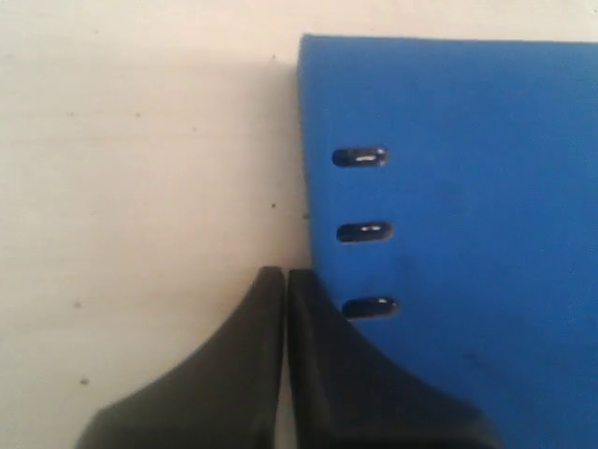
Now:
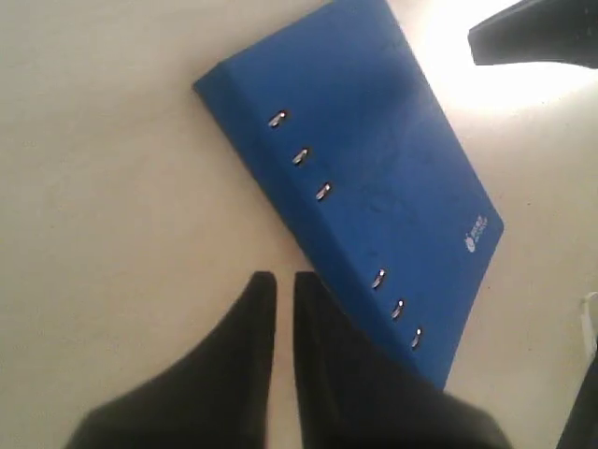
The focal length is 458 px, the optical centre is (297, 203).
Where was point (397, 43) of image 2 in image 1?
out of view
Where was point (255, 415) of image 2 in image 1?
on the gripper
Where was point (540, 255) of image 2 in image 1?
out of view
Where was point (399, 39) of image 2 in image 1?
out of view
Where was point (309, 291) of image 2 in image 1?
on the gripper
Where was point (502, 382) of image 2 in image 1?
out of view
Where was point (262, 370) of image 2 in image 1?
on the gripper
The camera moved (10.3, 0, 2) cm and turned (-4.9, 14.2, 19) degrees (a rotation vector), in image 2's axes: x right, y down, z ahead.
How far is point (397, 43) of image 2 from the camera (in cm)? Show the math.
In image 1: out of view, so can't triangulate
Estimated depth: about 25.8 cm
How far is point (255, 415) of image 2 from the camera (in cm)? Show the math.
In image 1: it moves with the camera, so can't triangulate
Estimated depth: about 5.6 cm
